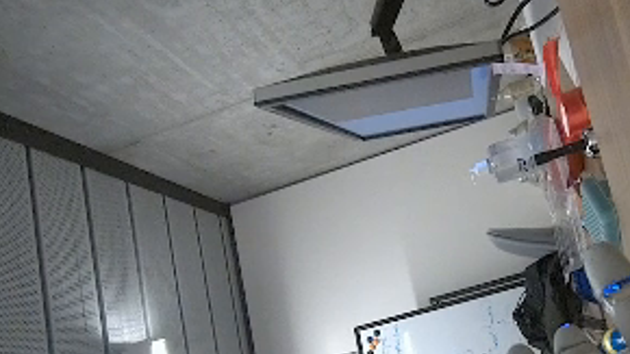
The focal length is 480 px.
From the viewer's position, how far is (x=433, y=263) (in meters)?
2.258

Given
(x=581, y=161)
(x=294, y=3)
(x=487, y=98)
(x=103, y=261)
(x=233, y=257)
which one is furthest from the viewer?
(x=233, y=257)

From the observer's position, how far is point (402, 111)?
1028mm

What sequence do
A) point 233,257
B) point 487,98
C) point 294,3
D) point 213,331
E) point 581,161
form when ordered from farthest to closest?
point 233,257 → point 213,331 → point 294,3 → point 487,98 → point 581,161

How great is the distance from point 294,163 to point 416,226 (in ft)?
2.150

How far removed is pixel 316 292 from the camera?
2474 mm

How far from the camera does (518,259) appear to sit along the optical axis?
2.098 metres

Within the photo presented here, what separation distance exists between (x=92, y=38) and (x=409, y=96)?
1.079 meters

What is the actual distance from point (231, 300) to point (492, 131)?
1510 mm

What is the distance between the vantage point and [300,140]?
2.309m

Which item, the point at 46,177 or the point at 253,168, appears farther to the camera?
the point at 253,168

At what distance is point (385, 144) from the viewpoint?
8.120 feet

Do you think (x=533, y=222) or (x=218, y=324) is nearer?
(x=533, y=222)

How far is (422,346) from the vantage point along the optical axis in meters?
1.930

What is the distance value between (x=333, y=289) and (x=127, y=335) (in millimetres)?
926

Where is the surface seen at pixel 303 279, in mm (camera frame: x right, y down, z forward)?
(-54, 487, 2524)

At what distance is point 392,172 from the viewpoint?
8.130 ft

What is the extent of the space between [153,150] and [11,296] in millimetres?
745

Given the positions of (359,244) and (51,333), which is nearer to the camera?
(51,333)

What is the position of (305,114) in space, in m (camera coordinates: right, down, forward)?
(-0.008, -0.092, 0.881)

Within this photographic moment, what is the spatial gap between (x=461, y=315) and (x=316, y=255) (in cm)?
88.6

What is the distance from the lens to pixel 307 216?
2.611 m

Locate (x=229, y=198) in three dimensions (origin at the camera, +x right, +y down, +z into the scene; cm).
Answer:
(-42.5, 12.6, 275.9)
